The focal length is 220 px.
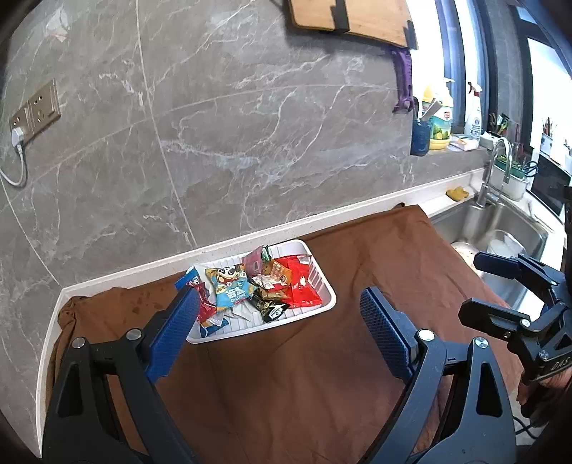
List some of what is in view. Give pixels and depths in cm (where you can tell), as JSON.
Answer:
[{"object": "white tray", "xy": [323, 281], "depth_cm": 41.5}, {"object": "brown cloth", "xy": [303, 374], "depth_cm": 29.7}, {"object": "sink", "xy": [500, 242]}, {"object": "grey marble wall", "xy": [250, 125], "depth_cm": 38.1}]

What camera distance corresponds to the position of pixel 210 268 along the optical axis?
463 millimetres

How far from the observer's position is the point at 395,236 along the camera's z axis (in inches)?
20.75

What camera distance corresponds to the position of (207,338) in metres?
0.34

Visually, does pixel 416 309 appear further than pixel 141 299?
No

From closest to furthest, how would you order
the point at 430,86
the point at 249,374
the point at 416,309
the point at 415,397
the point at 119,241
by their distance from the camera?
the point at 415,397 → the point at 249,374 → the point at 416,309 → the point at 119,241 → the point at 430,86

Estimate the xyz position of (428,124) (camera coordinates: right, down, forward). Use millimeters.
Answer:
(450, -320, 507)

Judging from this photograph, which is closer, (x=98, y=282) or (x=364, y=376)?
(x=364, y=376)

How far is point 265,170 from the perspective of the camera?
1.451 ft

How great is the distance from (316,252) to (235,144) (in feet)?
0.99

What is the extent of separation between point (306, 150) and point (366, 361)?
1.369 ft

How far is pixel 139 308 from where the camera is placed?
0.42 m

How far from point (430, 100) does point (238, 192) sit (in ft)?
2.23

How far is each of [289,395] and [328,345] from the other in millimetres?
108

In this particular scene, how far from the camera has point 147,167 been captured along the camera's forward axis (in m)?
0.36

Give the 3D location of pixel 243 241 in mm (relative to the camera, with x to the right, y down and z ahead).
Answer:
(-79, 25, 502)

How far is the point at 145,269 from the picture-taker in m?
0.46

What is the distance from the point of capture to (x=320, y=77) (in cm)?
36.3
